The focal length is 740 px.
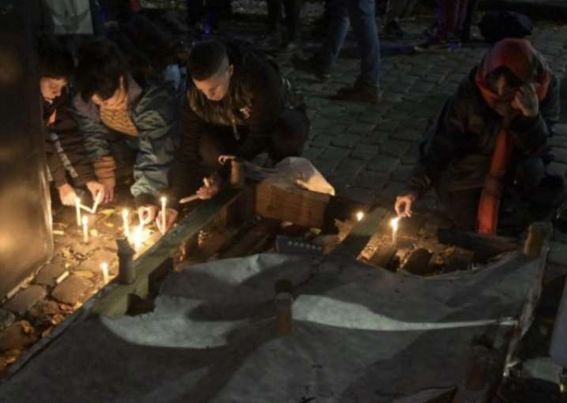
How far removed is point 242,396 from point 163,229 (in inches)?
98.8

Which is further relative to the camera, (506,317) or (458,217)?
(458,217)

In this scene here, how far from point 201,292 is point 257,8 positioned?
33.2 feet

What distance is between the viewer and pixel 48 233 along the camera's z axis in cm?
459

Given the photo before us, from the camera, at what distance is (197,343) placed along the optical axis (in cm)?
285

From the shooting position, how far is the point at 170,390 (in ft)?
8.56

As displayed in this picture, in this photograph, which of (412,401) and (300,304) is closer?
(412,401)

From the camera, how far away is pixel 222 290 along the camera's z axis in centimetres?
317

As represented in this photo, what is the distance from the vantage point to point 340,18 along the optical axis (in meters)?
8.17

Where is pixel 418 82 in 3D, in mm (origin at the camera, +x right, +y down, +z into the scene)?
(1587, -1398, 8655)

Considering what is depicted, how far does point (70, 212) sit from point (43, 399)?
2.87 metres

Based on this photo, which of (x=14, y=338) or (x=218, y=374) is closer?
(x=218, y=374)

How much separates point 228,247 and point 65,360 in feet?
6.50

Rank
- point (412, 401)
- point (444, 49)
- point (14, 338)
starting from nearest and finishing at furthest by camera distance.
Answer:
point (412, 401) < point (14, 338) < point (444, 49)

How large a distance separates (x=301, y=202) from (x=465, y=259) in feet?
3.57

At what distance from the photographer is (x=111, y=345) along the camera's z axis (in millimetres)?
2852

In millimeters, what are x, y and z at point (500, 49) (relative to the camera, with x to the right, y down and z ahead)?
(1277, -895, 4332)

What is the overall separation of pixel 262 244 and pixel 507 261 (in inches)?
71.7

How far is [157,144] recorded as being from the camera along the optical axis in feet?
16.7

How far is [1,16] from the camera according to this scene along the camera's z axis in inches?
145

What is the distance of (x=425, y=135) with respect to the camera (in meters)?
5.00

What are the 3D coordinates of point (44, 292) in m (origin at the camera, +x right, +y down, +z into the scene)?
(-1.43, 0.54, 4.43)

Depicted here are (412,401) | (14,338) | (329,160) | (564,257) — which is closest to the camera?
(412,401)
